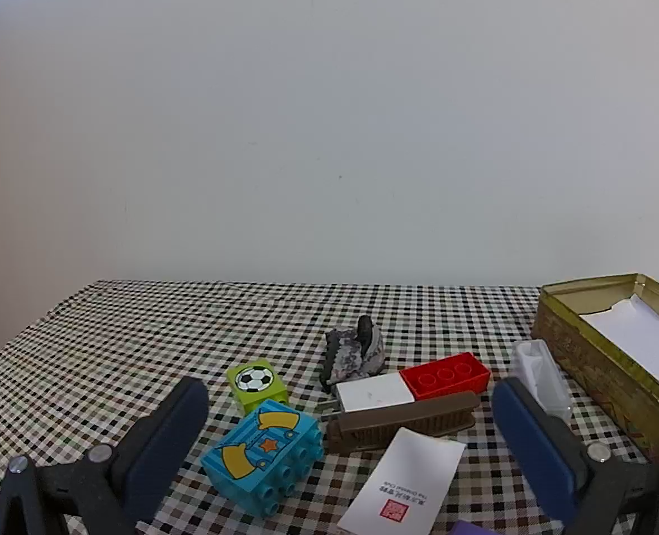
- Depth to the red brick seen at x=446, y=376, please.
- About 23.0 centimeters from the camera.
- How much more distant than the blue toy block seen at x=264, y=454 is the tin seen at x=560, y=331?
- Roughly 7.9 centimeters.
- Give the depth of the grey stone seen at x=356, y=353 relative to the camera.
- About 25.6 centimeters from the camera.
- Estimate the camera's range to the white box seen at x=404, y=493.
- 13.7 centimeters.
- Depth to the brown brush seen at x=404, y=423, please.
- I'd estimate 19.1 centimeters.
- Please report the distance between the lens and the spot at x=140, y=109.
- It's roughly 42.1 centimeters from the lens.
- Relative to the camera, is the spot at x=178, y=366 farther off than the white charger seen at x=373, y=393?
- yes
